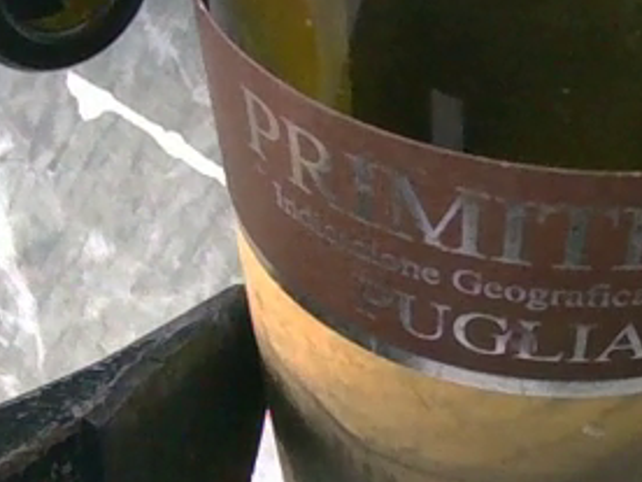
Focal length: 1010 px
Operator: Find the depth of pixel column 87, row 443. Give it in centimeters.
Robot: Roughly 10.0cm from the viewpoint.
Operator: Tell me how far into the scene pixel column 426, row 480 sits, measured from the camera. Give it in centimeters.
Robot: The depth is 10.6cm.
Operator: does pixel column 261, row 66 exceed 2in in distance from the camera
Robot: Yes
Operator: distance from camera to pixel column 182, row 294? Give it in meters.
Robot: Its depth is about 0.302m.
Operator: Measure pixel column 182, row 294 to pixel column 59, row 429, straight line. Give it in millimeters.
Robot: About 201mm.
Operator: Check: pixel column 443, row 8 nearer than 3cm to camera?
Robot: No
